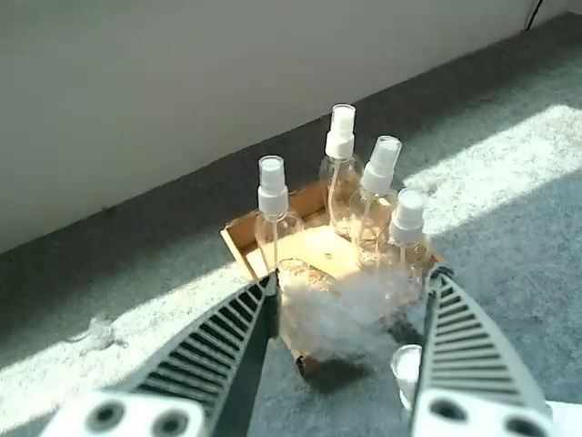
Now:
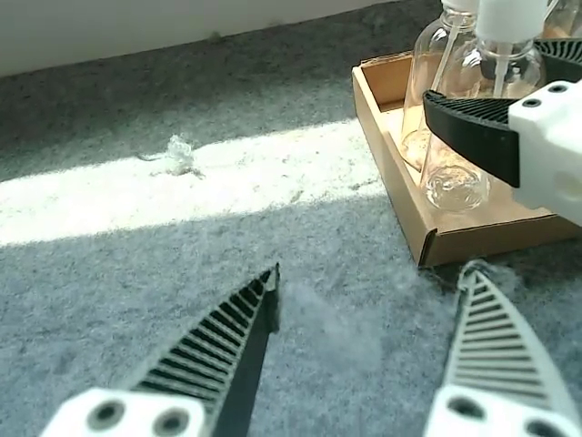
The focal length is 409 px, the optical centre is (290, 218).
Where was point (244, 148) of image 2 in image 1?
[153, 310]
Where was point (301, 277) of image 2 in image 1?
hidden
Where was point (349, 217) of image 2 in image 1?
hidden
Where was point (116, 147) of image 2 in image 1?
[45, 336]
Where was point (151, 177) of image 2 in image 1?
[81, 357]
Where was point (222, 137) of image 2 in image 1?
[133, 303]
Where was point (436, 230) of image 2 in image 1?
[300, 357]
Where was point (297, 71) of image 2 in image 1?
[182, 227]
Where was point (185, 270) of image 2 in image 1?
hidden
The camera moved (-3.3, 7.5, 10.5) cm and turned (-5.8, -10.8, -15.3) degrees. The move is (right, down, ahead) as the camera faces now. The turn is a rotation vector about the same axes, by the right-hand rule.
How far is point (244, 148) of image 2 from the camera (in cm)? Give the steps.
Match in image 1: (153, 310)
Lens distortion: small
Corrected for the turn = (153, 310) rotated by (5.8, 10.8, 15.3) degrees = (222, 237)
Parallax in y = 237 - 148 = 89 px
Pixels from centre = 237 - 218 = 19 px
Depth = (focal length × move down - pixels from centre × move ahead) / parallax = (409 × 7.5 - 19 × 10.5) / 89 = (3067.5 - 199.5) / 89 = 2868 / 89 = 32.2 cm
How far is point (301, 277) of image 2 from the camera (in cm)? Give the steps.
Match in image 1: hidden, so can't triangulate
Depth by eye ≈ 25.5 cm
